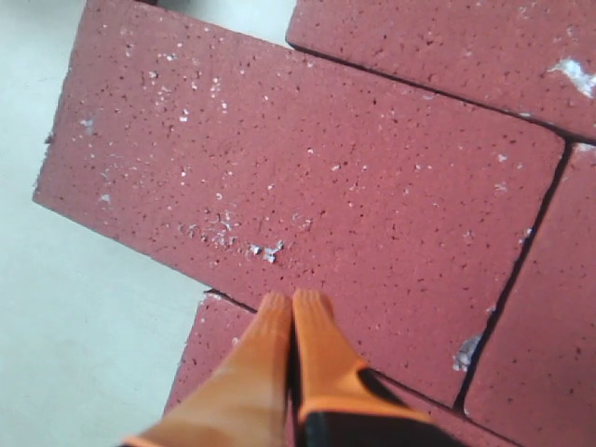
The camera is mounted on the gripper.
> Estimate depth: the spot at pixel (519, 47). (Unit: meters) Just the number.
0.179
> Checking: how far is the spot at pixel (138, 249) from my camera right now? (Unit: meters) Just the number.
0.237
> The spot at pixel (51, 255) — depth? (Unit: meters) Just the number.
0.319
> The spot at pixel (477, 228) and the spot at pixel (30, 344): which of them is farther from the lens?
spot at pixel (30, 344)
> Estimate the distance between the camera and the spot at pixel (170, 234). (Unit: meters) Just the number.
0.230
